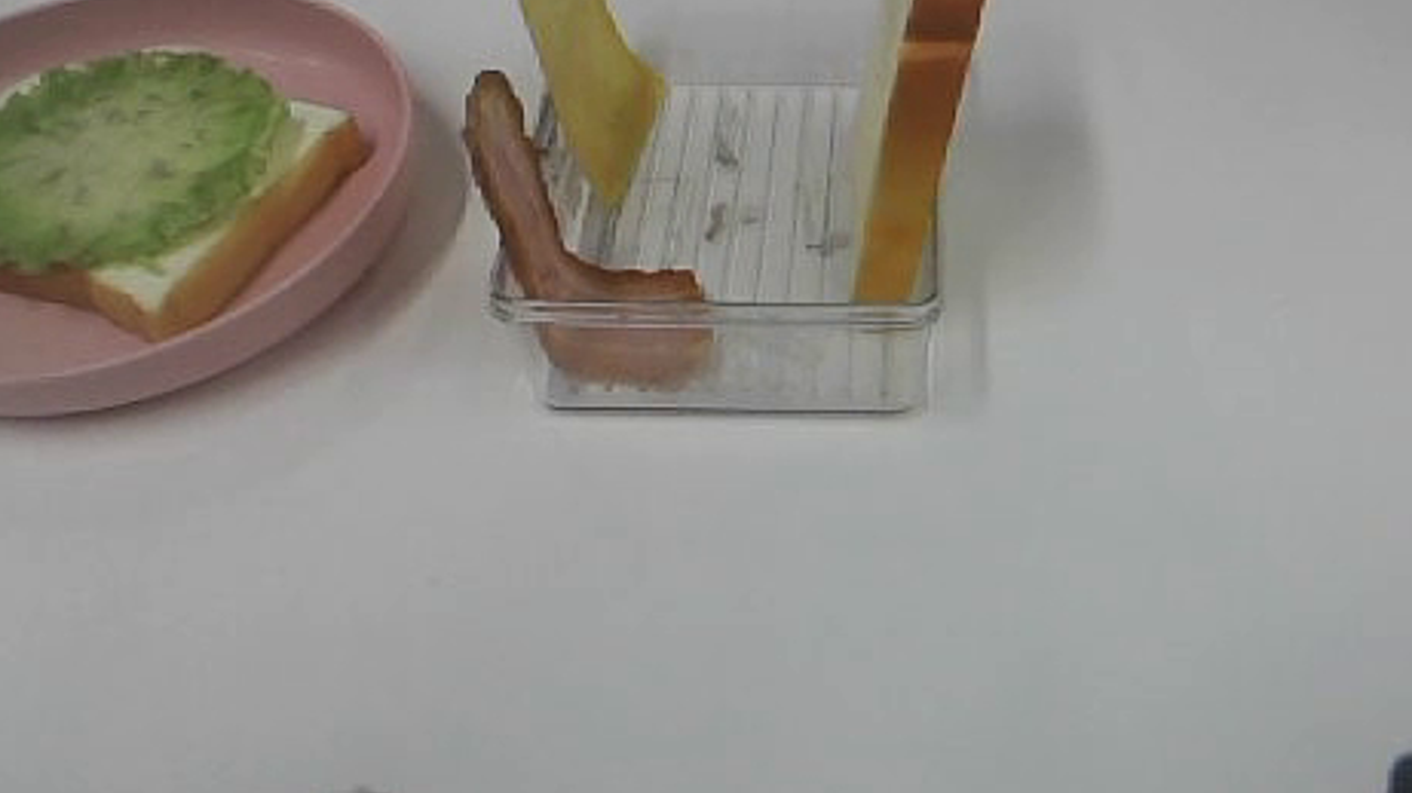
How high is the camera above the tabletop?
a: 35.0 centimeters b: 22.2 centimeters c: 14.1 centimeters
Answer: a
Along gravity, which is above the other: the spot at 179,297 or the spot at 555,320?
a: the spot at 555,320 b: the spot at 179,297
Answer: a
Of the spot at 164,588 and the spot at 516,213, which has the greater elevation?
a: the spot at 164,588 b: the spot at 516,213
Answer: b
